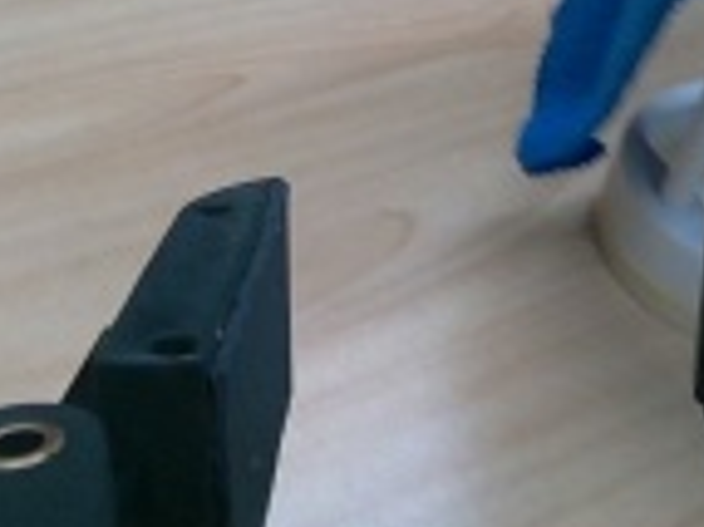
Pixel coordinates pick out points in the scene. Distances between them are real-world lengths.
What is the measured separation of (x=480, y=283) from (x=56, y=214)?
9.9 centimetres

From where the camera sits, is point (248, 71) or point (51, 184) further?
point (248, 71)

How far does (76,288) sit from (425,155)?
0.311 ft

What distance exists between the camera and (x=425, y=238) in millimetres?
256

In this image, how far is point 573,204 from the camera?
269mm

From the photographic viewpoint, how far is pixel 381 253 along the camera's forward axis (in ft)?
0.82

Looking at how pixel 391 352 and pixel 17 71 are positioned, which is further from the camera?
pixel 17 71

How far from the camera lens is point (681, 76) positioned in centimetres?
31.3

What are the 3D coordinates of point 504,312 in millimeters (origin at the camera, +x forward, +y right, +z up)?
(243, 35, -11)

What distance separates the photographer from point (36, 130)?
10.42 inches

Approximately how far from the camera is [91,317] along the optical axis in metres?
0.23

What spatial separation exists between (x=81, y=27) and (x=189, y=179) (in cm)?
6.6

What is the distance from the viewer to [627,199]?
9.59 inches

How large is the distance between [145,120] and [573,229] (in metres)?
0.11

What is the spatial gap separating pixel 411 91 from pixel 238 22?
5.4 centimetres

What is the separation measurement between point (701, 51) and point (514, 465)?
0.17 meters

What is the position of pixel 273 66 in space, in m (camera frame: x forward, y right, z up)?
(0.291, -0.021, 0.054)

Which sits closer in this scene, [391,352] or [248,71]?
[391,352]

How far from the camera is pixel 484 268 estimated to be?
25.2 centimetres

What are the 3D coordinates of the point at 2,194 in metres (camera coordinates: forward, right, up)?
(0.250, -0.081, 0.016)

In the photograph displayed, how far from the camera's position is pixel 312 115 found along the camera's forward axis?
0.916 ft
